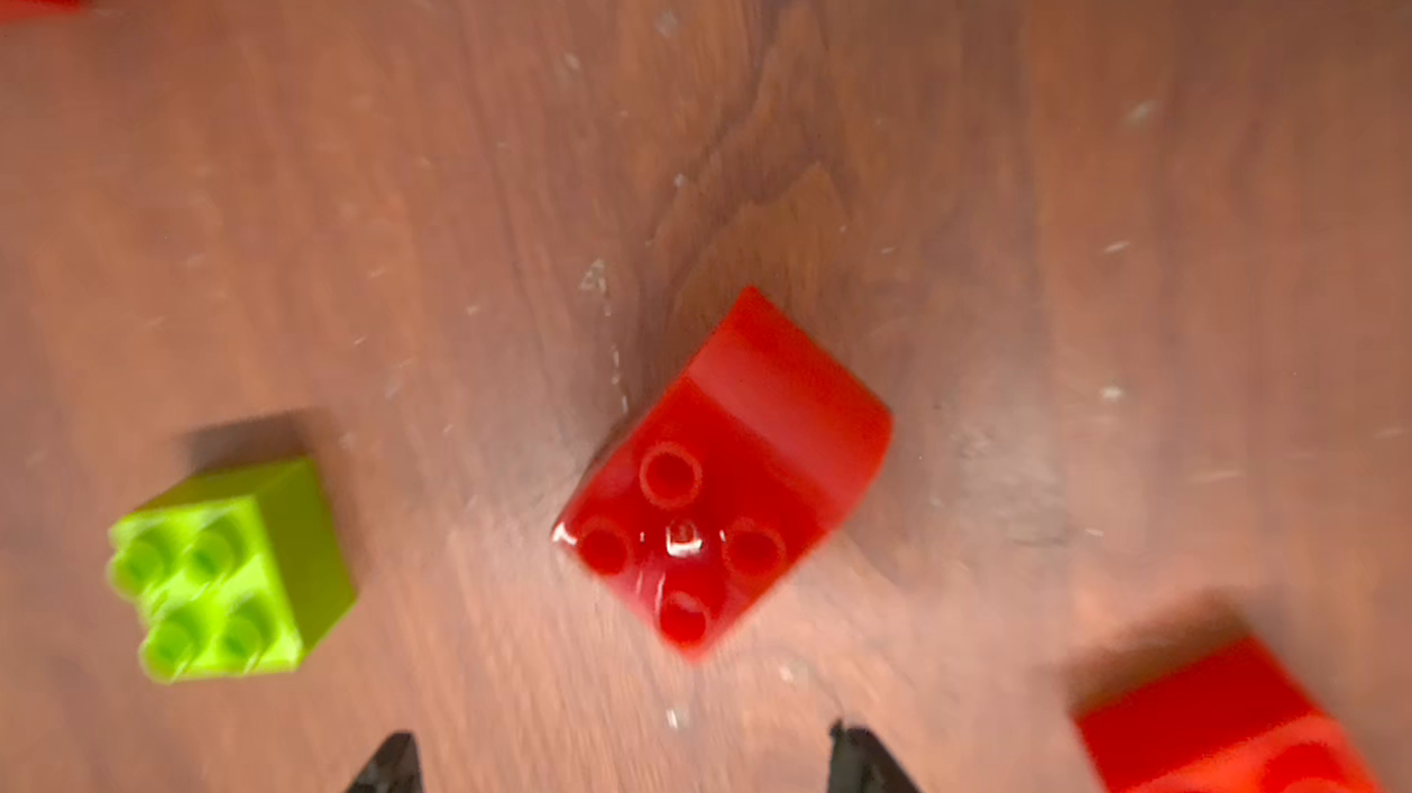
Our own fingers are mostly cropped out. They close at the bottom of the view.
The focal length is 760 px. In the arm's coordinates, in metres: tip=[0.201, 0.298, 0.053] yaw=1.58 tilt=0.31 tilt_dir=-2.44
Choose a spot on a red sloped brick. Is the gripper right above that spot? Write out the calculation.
Red sloped brick: at (721, 479)
Where the gripper would land: (670, 659)
Gap right in the picture ≈ 0.006 m
Gap up in the picture ≈ 0.028 m
Picture right, in the arm's axes = (cos(yaw), sin(yaw)) = (cos(1.58), sin(1.58)) = (-0.009, 1.000)
Picture up, in the arm's axes = (-sin(yaw), cos(yaw)) = (-1.000, -0.009)
Move = gap right · picture right + gap up · picture up = 0.006 · (-0.009, 1.000) + 0.028 · (-1.000, -0.009) = (-0.028, 0.006) m
Goal = tip + move = (0.201, 0.298) + (-0.028, 0.006) = (0.173, 0.304) m
Length of the move = √((-0.028)² + 0.006²) = 0.029 m
Lined up (within 0.02 m)? 0.029 ≥ 0.02, so no
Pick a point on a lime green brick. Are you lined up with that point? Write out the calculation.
Lime green brick: at (230, 565)
Where the gripper would land: (670, 659)
Gap right in the picture ≈ -0.081 m
Gap up in the picture ≈ 0.005 m
Picture right, in the arm's axes = (cos(yaw), sin(yaw)) = (cos(1.58), sin(1.58)) = (-0.009, 1.000)
Picture up, in the arm's axes = (-sin(yaw), cos(yaw)) = (-1.000, -0.009)
Move = gap right · picture right + gap up · picture up = -0.081 · (-0.009, 1.000) + 0.005 · (-1.000, -0.009) = (-0.004, -0.081) m
Goal = tip + move = (0.201, 0.298) + (-0.004, -0.081) = (0.197, 0.217) m
Length of the move = √((-0.004)² + (-0.081)²) = 0.081 m
Lined up (within 0.02 m)? 0.081 ≥ 0.02, so no
